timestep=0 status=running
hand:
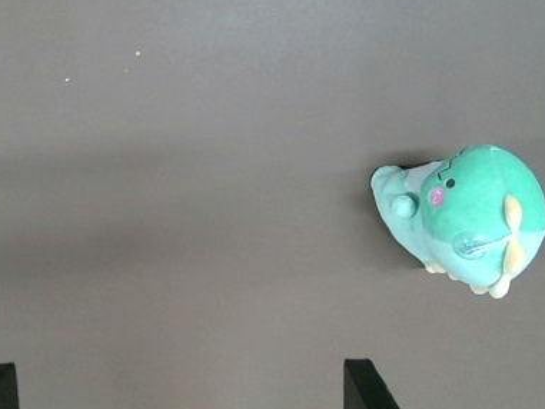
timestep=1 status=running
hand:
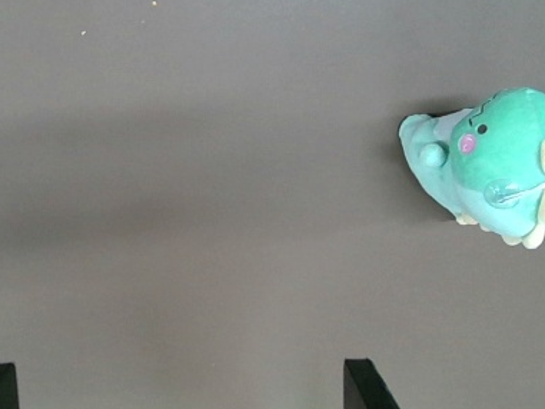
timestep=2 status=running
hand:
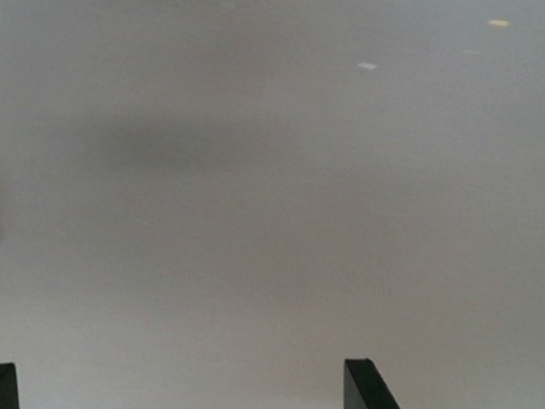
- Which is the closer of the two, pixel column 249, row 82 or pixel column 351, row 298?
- pixel column 249, row 82
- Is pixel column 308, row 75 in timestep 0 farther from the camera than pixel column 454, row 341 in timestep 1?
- no
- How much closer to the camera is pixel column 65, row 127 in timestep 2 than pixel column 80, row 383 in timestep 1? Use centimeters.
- 28.0 centimetres
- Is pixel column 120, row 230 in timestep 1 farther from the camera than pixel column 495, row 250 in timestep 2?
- yes
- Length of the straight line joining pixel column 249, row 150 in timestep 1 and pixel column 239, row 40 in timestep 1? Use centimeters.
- 11.8 centimetres
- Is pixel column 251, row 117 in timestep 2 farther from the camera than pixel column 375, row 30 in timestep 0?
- no
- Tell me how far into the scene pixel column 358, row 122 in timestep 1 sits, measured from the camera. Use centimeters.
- 60.5 centimetres
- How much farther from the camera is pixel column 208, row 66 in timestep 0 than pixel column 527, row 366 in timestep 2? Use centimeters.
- 12.4 centimetres
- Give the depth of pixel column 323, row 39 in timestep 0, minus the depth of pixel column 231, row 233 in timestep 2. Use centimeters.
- 16.2 centimetres
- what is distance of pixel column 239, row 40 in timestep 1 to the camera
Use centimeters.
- 56.7 centimetres
